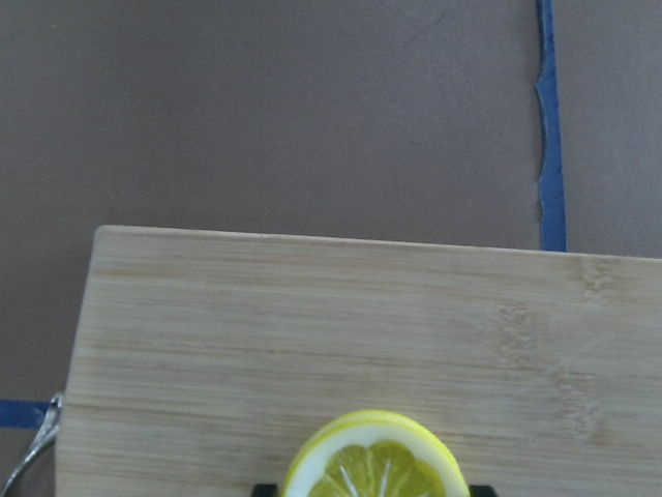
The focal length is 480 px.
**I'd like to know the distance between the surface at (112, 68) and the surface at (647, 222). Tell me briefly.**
Somewhere around 23.8cm.

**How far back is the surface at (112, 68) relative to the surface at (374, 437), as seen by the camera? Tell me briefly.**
7.6cm more distance.

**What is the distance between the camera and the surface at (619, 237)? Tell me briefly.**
About 19.1cm.

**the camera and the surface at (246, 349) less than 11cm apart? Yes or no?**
No.

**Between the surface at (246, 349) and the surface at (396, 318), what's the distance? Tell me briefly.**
About 5.5cm.

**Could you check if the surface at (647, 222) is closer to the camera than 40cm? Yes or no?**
Yes.

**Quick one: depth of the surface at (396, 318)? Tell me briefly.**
Close to 17.2cm.

